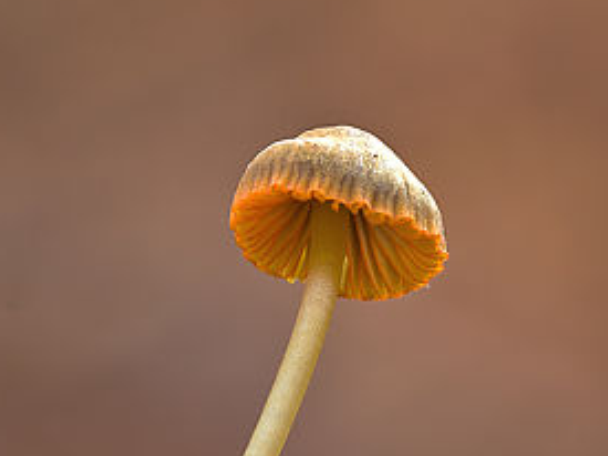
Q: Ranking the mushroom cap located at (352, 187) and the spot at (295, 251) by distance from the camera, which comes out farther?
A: spot at (295, 251)
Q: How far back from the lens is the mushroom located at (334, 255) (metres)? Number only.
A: 0.142
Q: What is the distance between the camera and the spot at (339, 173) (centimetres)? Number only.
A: 13.1
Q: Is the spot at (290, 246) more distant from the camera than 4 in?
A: Yep.
